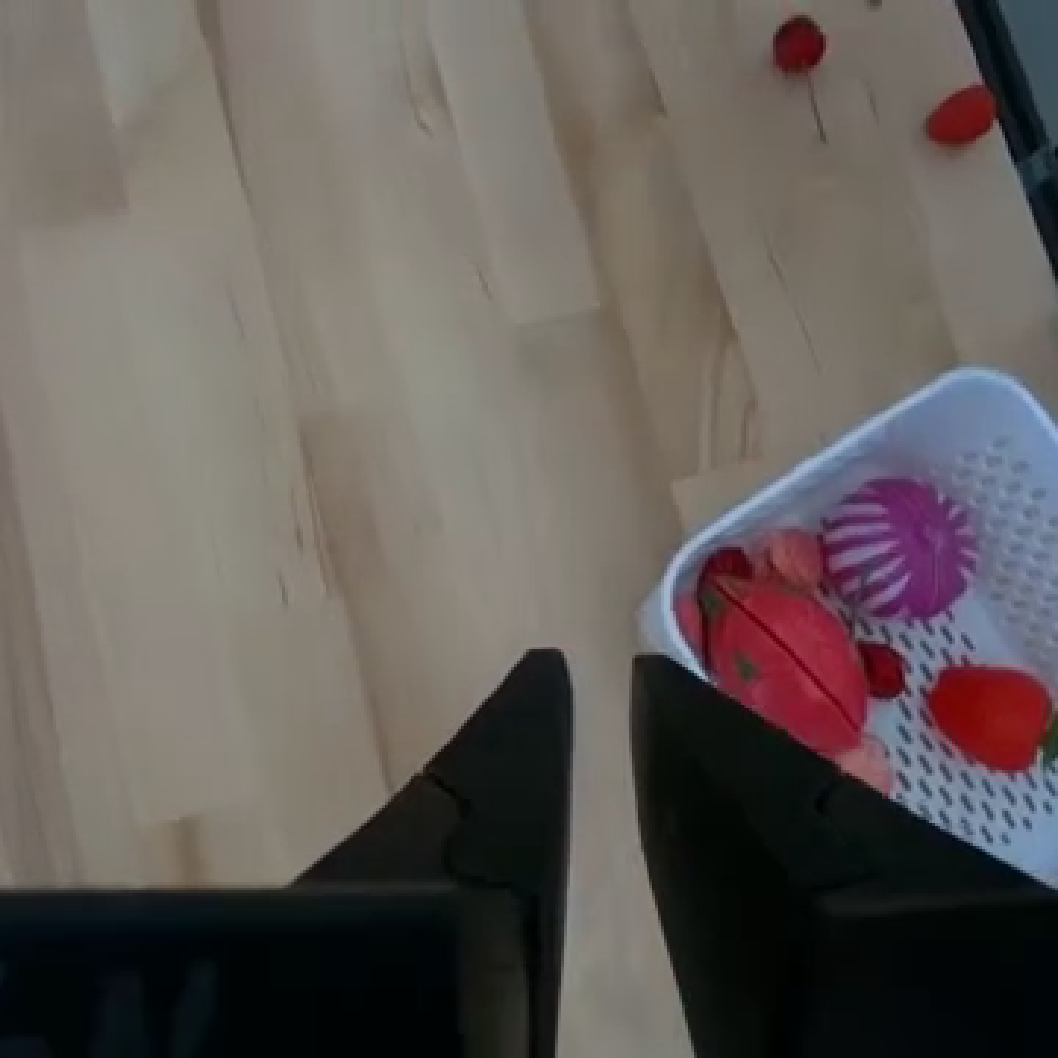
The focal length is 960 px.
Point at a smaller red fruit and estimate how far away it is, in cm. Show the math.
Position in the image: (994, 715)
Edges: (978, 758), (1016, 672)
Apparent span = √((1016 − 978)² + (758 − 672)²) = 94 px
True span ≈ 3.6 cm
Distance = focal length × true span ÷ apparent span = 960 × 3.6 ÷ 94 = 36.8 cm
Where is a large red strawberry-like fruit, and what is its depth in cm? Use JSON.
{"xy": [786, 653], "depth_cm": 33.6}
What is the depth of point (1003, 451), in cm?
33.8
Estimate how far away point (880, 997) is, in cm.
5.0
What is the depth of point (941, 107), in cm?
42.1
